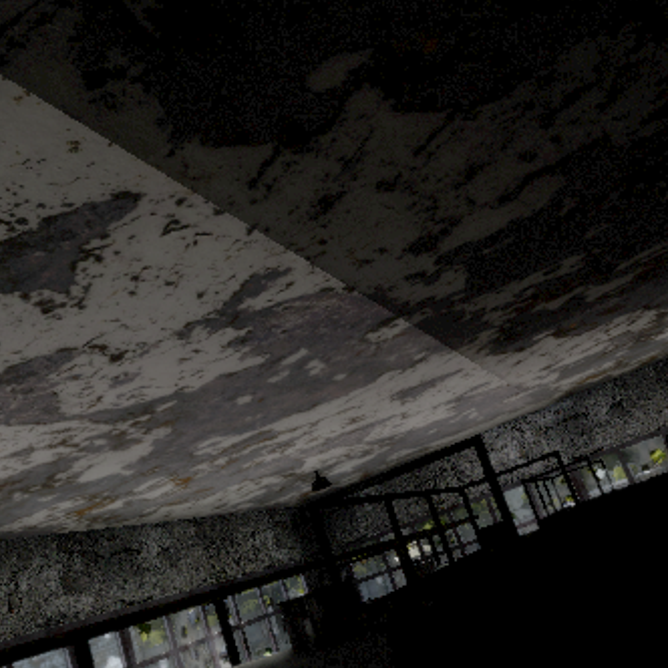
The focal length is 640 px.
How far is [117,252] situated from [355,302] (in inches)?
113

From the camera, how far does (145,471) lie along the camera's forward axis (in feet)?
35.5

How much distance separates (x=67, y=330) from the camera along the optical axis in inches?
222

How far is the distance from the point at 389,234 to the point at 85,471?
21.0 feet

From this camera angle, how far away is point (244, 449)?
38.2 feet

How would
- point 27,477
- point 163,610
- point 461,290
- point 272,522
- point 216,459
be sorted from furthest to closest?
1. point 272,522
2. point 216,459
3. point 27,477
4. point 461,290
5. point 163,610

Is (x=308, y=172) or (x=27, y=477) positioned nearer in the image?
(x=308, y=172)

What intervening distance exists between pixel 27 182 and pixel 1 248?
68cm

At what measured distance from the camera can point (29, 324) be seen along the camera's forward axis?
5.36 m

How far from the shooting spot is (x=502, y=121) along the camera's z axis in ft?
16.0

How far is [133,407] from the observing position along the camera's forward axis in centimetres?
783

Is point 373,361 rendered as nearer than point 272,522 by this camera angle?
Yes

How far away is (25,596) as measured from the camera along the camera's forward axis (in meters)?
11.8

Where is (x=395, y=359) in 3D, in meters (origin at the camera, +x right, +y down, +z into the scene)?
(0.91, 0.40, 9.47)

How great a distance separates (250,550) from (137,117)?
16.5 metres

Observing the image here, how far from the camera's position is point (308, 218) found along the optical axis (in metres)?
5.24

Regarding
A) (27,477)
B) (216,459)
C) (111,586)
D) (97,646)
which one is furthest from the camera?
(97,646)

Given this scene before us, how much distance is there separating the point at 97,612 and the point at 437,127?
12.3 metres

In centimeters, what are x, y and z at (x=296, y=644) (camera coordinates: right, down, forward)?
(-34, 278, 546)

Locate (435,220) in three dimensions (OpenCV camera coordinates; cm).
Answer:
(92, -99, 593)

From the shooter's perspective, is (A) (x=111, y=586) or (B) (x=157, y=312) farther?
(A) (x=111, y=586)

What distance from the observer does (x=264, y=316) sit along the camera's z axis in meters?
6.66

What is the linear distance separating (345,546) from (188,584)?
681 centimetres
